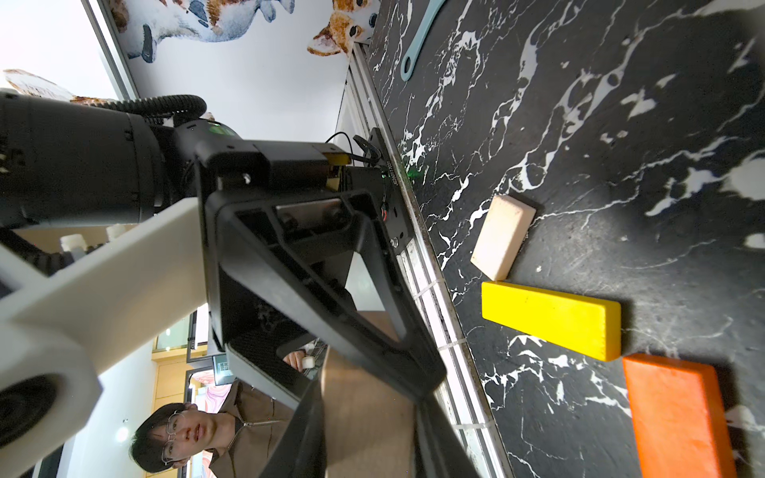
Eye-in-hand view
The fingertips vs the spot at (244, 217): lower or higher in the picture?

lower

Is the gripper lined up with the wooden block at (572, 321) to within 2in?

no

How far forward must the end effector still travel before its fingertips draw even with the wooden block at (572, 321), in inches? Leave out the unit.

2.5

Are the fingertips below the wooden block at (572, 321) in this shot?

yes

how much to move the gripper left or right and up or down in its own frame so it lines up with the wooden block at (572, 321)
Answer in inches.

right by 4.8, then down by 1.0

